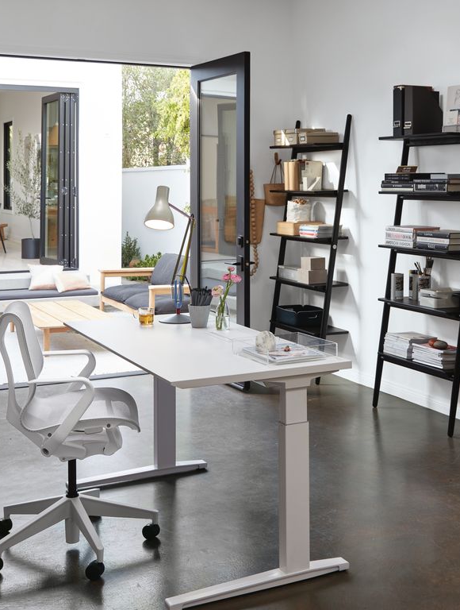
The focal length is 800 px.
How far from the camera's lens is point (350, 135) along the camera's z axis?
6.07 metres

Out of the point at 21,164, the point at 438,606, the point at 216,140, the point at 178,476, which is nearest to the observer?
the point at 438,606

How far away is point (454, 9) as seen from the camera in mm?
4978

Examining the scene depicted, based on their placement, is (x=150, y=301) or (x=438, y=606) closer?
(x=438, y=606)

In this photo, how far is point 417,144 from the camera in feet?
17.3

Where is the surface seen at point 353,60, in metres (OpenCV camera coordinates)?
(0.93, -1.84, 5.97)

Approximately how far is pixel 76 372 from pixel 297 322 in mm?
1896

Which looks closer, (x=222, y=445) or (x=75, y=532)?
(x=75, y=532)

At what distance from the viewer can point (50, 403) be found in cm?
342

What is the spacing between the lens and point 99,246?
34.7 ft

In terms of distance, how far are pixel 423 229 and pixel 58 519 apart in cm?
291

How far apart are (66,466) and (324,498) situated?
142 cm

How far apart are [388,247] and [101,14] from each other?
2762 mm

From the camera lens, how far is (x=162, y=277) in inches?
328

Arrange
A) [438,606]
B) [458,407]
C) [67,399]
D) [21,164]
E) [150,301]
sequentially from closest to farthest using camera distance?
1. [438,606]
2. [67,399]
3. [458,407]
4. [150,301]
5. [21,164]

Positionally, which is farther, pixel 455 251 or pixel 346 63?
pixel 346 63

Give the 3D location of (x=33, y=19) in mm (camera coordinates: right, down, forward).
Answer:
(-1404, -2039, 5677)

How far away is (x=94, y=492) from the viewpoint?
12.5 ft

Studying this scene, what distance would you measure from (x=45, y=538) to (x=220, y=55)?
14.1 ft

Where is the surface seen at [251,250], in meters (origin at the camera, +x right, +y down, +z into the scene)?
(0.18, -0.46, 6.69)

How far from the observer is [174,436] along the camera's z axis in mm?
4161

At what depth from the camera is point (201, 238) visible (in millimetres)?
6423

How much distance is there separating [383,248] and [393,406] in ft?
3.63
